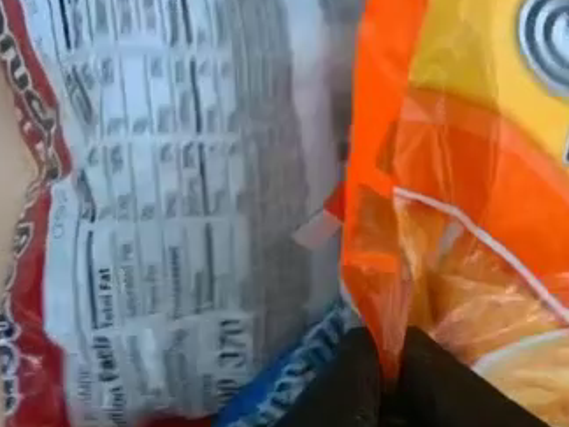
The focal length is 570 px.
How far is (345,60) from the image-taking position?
136mm

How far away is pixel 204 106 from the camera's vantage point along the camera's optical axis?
11.7 centimetres

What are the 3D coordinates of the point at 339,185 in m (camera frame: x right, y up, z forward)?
(0.013, 0.006, 0.129)

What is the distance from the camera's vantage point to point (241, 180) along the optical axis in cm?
12.0

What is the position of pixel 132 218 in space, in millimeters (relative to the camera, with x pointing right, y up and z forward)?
(-29, -1, 112)

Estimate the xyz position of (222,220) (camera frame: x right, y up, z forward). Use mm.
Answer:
(-13, -2, 119)

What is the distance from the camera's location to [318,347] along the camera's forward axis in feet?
0.369

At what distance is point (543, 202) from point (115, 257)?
8.4 cm

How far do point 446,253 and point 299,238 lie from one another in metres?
0.033

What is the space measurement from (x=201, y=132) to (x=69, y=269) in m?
0.037

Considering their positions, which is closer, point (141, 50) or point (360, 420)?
point (360, 420)

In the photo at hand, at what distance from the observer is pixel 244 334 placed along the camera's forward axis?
0.398 ft

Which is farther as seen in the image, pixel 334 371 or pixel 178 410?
pixel 178 410

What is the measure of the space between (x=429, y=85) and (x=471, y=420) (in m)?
0.067

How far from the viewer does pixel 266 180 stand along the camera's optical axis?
12.3 centimetres

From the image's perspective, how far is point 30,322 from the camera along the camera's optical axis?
0.115 m

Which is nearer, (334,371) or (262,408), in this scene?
(334,371)

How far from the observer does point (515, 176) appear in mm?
107

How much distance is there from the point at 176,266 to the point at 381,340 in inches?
1.74

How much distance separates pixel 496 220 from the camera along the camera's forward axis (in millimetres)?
107

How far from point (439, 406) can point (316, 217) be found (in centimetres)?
6.3
